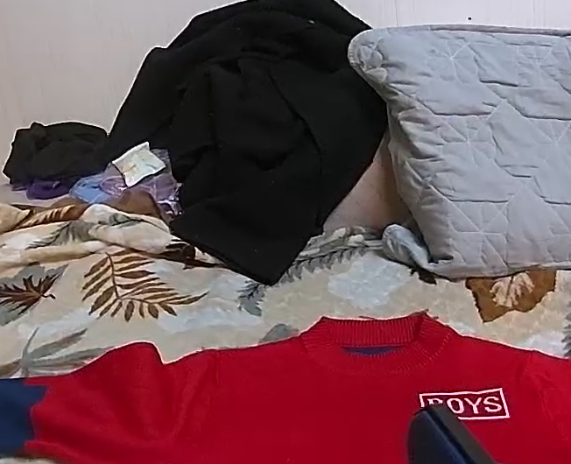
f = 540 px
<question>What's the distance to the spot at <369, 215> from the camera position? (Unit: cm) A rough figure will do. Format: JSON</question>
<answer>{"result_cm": 80}</answer>
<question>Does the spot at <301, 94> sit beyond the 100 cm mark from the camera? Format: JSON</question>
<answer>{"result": false}</answer>
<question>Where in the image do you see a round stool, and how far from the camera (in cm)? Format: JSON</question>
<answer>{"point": null, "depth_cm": null}</answer>
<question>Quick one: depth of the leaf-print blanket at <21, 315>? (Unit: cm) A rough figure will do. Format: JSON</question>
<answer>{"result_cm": 61}</answer>
